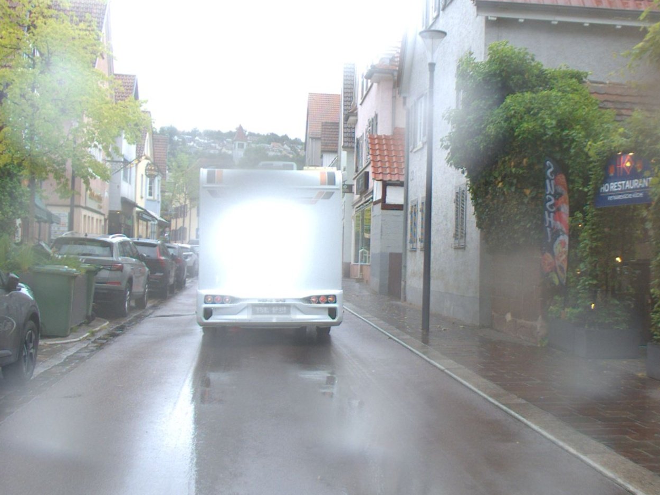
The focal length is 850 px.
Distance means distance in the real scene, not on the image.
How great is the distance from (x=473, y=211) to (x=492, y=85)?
3597mm

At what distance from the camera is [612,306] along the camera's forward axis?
38.5 ft

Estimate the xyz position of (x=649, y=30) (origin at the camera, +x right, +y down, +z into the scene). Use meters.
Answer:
(3.28, -2.12, 8.61)

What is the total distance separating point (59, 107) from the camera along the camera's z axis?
15071 mm

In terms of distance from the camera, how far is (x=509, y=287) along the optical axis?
14.5 meters

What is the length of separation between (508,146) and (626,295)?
286 centimetres

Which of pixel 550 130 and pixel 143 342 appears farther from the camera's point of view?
pixel 143 342

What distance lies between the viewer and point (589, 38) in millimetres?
16252

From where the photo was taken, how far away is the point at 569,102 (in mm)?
12306

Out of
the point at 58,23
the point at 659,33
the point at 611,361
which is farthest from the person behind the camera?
the point at 58,23

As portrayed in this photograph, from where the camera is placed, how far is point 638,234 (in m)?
11.5

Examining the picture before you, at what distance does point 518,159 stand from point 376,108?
19887 millimetres

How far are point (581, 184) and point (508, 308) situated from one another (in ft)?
9.94

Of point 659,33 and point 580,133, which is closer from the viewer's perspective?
point 659,33

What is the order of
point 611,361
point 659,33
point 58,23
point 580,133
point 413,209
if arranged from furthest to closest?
point 413,209, point 58,23, point 580,133, point 611,361, point 659,33

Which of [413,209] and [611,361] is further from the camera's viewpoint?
[413,209]

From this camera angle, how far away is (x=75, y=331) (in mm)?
13977

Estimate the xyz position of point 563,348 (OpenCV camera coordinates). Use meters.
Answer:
(3.42, 1.40, 12.40)

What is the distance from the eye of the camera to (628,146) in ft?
33.9

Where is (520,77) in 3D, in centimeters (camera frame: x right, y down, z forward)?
(305, -258, 1348)

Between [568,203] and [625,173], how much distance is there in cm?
168

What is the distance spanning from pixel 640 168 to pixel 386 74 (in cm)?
2064

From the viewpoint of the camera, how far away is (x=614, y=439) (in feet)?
37.7
